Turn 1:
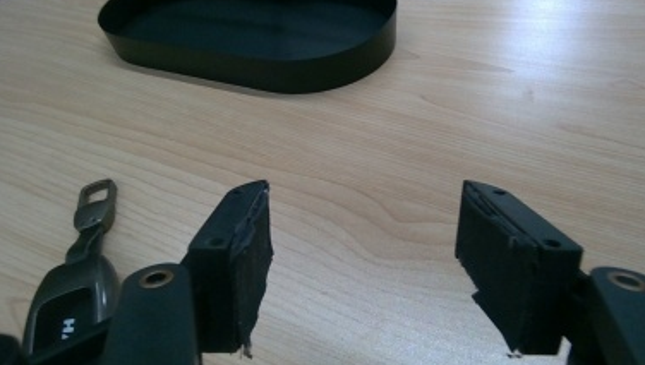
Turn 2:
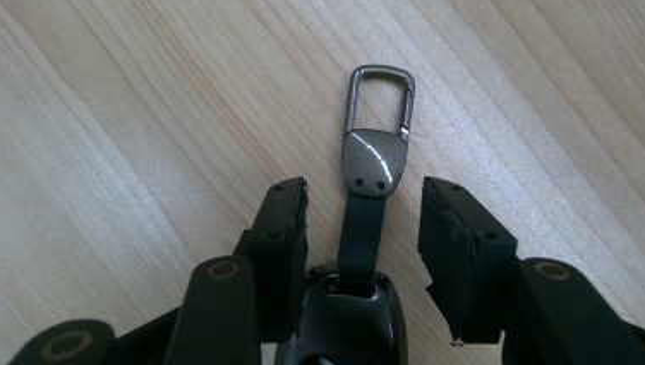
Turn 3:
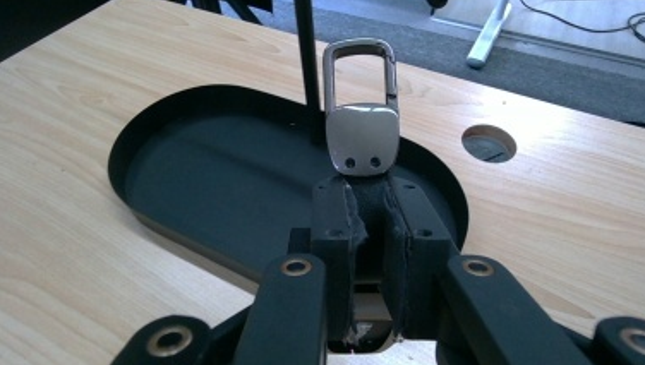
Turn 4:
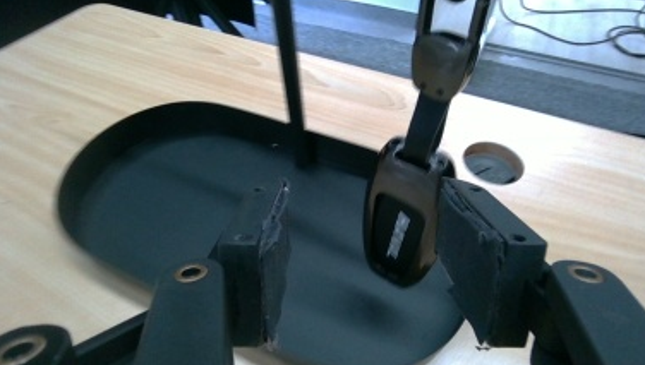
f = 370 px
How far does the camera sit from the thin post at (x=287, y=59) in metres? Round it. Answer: about 0.22 metres
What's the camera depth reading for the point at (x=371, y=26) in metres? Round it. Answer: about 1.74 metres
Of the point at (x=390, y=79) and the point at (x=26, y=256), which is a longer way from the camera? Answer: the point at (x=390, y=79)
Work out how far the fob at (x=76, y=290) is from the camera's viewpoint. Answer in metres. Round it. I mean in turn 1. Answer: about 0.18 metres
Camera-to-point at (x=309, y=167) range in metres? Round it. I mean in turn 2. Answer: about 0.13 metres
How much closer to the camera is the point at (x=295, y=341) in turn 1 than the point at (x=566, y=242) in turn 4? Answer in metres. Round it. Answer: 0.09 metres
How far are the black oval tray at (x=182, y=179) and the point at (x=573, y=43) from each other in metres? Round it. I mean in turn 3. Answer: about 1.79 metres
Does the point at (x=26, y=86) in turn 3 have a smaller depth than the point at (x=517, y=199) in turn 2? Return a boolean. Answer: false
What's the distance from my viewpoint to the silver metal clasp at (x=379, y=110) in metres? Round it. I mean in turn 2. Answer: about 0.13 metres
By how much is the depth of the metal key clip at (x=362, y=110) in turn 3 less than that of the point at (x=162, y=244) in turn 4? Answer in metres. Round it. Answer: 0.16 metres
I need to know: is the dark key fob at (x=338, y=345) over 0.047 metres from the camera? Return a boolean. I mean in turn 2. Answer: true
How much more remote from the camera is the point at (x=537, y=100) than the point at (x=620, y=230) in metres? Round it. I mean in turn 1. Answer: about 0.07 metres
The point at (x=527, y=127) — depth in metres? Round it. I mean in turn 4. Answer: about 0.34 metres
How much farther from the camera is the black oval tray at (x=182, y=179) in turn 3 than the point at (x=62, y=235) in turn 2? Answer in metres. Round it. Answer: 0.20 metres
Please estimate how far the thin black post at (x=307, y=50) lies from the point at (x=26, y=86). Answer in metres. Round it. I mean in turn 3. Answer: about 0.36 metres
